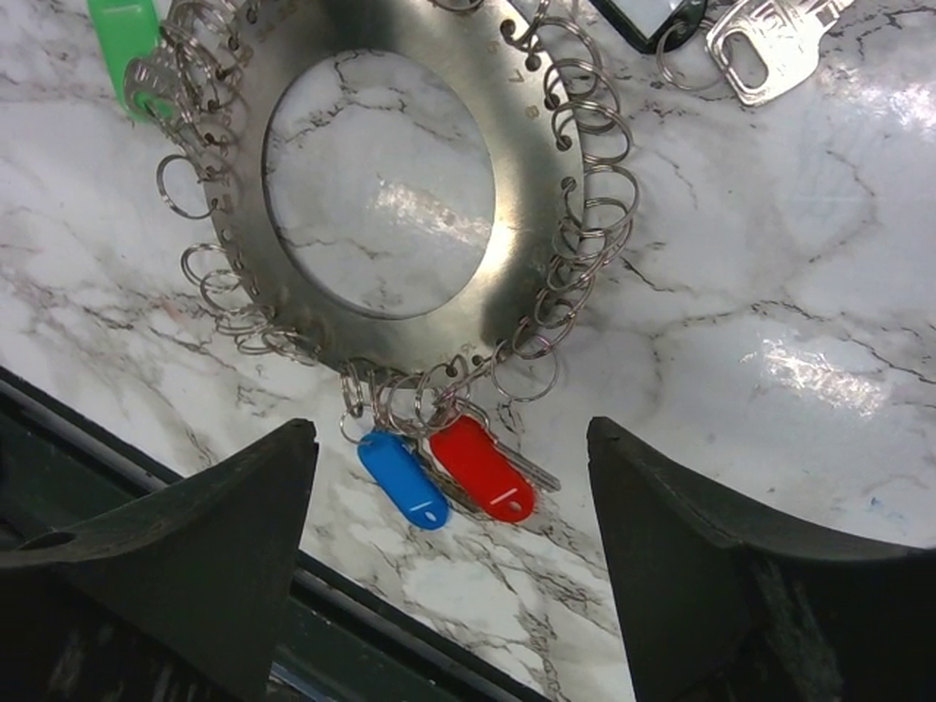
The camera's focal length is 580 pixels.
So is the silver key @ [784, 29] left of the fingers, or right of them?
right
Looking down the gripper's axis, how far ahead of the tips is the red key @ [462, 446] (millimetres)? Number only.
29
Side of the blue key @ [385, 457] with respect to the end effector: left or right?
left
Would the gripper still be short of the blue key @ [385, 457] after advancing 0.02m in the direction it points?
yes
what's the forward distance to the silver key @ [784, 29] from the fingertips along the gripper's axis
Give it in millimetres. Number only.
66
